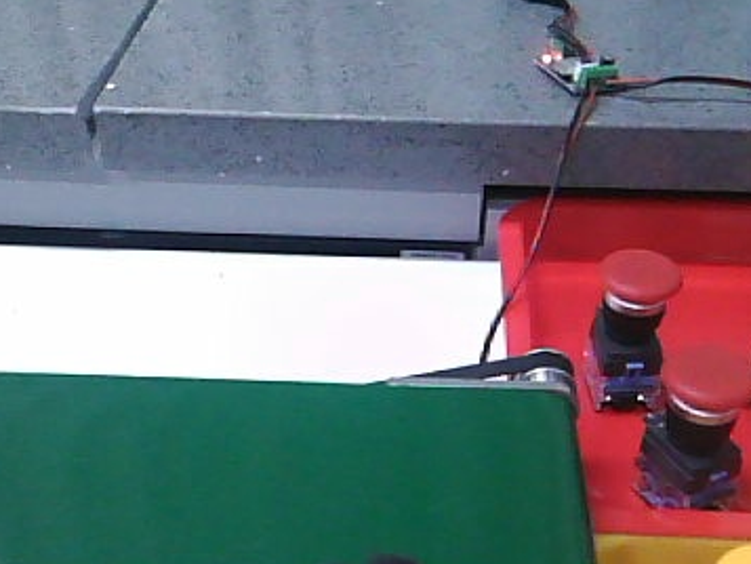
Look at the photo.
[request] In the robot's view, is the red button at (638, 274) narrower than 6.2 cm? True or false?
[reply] True.
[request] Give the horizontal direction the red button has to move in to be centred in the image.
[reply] Left.
